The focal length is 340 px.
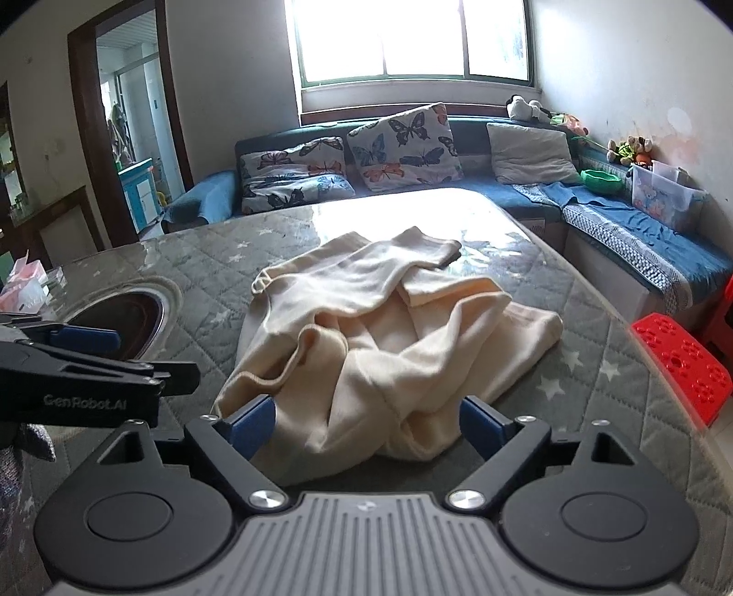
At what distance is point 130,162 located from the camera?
2910 mm

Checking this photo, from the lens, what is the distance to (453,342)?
211 millimetres

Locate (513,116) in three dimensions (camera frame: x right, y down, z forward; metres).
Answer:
(0.996, -1.373, 1.854)

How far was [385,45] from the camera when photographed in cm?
209.9

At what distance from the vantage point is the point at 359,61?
217.7 centimetres

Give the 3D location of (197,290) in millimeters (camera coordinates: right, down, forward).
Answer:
(-210, -36, 387)

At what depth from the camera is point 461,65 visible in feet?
7.250

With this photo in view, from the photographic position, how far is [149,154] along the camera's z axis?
3292 mm

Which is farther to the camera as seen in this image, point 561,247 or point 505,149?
point 505,149

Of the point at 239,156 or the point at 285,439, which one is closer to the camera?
the point at 285,439

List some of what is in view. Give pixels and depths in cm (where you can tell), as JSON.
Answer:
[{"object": "red stool", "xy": [682, 361]}, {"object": "tissue pack", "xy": [23, 284]}, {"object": "blue sofa", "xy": [513, 199], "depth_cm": 154.2}, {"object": "garment", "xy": [380, 330]}]

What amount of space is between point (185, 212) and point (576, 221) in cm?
178.8

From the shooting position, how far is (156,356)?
293 millimetres

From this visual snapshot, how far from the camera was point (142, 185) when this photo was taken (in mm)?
2680

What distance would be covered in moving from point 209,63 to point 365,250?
212.1 centimetres

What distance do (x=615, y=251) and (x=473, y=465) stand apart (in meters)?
1.406

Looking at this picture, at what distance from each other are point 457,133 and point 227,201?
55.38 inches

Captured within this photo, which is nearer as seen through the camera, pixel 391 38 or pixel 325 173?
pixel 325 173
